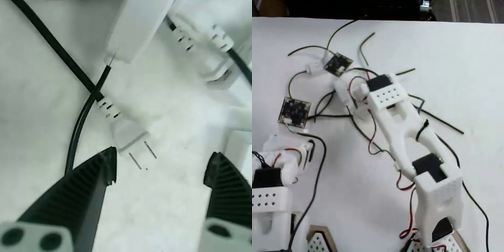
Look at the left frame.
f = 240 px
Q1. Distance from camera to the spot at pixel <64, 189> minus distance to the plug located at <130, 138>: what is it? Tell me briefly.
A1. Something like -5.1 centimeters.

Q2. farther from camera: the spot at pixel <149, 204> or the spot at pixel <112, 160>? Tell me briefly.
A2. That would be the spot at pixel <149, 204>.

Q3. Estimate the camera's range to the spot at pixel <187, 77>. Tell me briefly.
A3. 15.6 centimeters, roughly.

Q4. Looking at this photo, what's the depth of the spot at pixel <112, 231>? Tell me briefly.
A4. Approximately 17.1 centimeters.

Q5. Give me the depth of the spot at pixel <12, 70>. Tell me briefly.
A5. Roughly 14.6 centimeters.

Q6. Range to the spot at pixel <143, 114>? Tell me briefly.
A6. The depth is 15.7 centimeters.

